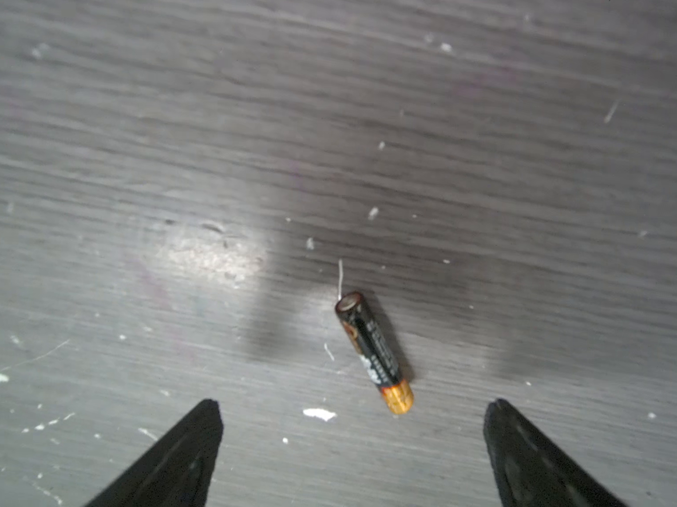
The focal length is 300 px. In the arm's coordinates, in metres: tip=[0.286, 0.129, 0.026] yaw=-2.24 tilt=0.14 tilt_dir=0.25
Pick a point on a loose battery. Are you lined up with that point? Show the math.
Loose battery: pixel (374, 352)
Spot straight below the gripper: (356, 372)
Gap right in the image ~ 0.007 m
Gap up in the image ~ 0.017 m
Image right, in the arm's axes = (cos(yaw), sin(yaw)) = (cos(-2.24), sin(-2.24)) = (-0.620, -0.784)
Image up, in the arm's axes = (-sin(yaw), cos(yaw)) = (0.784, -0.620)
Move = gap right * image right + gap up * image up = 0.007 * (-0.620, -0.784) + 0.017 * (0.784, -0.620) = (0.009, -0.016) m
Target = tip + move = (0.286, 0.129) + (0.009, -0.016) = (0.295, 0.113) m
Distance to move = sqrt(0.009**2 + (-0.016)**2) = 0.018 m
Lined up (within 0.02 m)? 0.018 < 0.02, so yes
